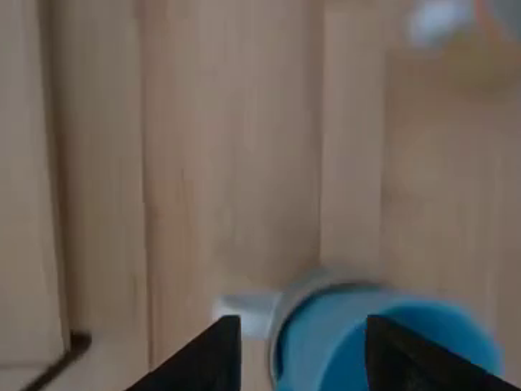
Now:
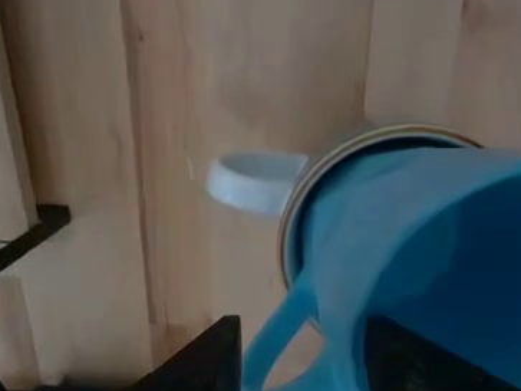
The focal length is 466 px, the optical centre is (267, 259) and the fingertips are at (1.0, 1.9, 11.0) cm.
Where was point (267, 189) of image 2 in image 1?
[255, 317]
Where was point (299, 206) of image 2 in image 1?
[279, 329]
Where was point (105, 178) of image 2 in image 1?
[122, 313]
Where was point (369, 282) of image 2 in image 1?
[323, 371]
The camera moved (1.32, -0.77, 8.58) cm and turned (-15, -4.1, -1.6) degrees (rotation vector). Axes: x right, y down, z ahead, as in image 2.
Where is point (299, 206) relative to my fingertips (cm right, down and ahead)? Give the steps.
In image 1: (279, 329)
Lens distortion: small, but the point shifts too little to triangulate reliably
Estimated depth ≈ 16.2 cm
Right of the camera = (x - centre x) × depth / focal length = (299 - 267) × 16.2 / 466 = 1.1 cm
Down from the camera = (y - centre y) × depth / focal length = (206 - 259) × 16.2 / 466 = -1.8 cm
Offset = (right, down, depth) - fingertips = (1.1, -1.8, 16.2) - (1.0, 1.9, 11.0) = (0.1, -3.7, 5.2) cm
Would the fingertips close on that exact spot? no
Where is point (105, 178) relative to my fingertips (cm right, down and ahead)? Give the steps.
In image 1: (122, 313)
Lens distortion: small
Without the rotation = (122, 313) rotated by (15, 4.1, 1.6) degrees = (158, 187)
Parallax in x = 158 - 105 = 53 px
Pixels from centre = 158 - 267 = -109 px
Depth = (focal length × move right - pixels from centre × move ahead) / parallax = (466 × 1.32 - (-109) × 8.58) / 53 = (615.12 - (-935.22)) / 53 = 1550.34 / 53 = 29.3 cm
Right of the camera = (x - centre x) × depth / focal length = (105 - 267) × 29.3 / 466 = -10.2 cm
Down from the camera = (y - centre y) × depth / focal length = (178 - 259) × 29.3 / 466 = -5.1 cm
Offset = (right, down, depth) - fingertips = (-10.2, -5.1, 29.3) - (1.0, 1.9, 11.0) = (-11.2, -7.0, 18.3) cm
Would the fingertips close on that exact spot? no
